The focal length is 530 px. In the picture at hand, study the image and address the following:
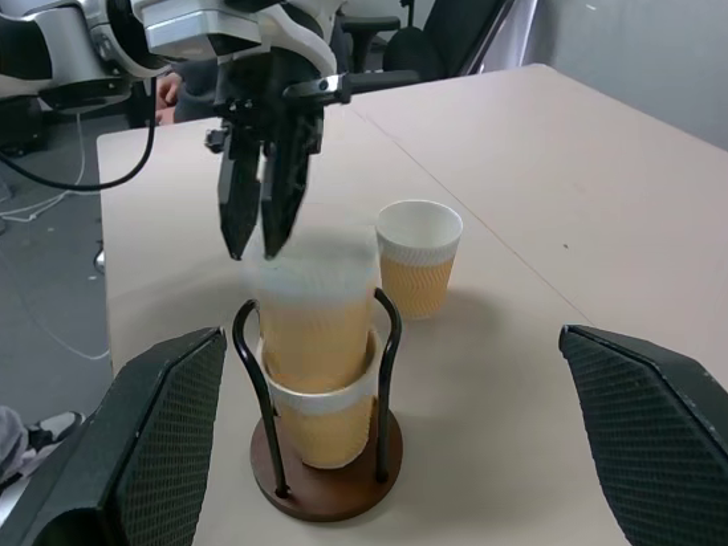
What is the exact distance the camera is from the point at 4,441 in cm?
106.6

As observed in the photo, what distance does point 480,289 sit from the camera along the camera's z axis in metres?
0.495

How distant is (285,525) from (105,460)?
29.0cm

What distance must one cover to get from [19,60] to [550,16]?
108.5cm

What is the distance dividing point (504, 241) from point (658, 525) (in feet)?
1.632

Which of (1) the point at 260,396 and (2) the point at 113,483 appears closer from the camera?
(2) the point at 113,483

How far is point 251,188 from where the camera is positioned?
0.325 meters

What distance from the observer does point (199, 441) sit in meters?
0.084

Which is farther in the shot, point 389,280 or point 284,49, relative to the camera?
point 389,280

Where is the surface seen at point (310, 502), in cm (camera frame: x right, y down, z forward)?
(-3.3, 14.4, 32.1)

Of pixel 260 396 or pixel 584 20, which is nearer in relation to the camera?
pixel 260 396

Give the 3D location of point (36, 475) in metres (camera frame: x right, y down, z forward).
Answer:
(-0.038, 0.024, 0.059)

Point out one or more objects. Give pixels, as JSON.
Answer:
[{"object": "wire cup holder", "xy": [325, 477]}]

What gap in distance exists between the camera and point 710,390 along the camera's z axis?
7.2 cm

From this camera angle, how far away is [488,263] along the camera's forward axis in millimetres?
527

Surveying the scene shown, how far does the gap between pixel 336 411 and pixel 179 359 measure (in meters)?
0.219

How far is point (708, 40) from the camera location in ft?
3.023

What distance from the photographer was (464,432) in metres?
0.371
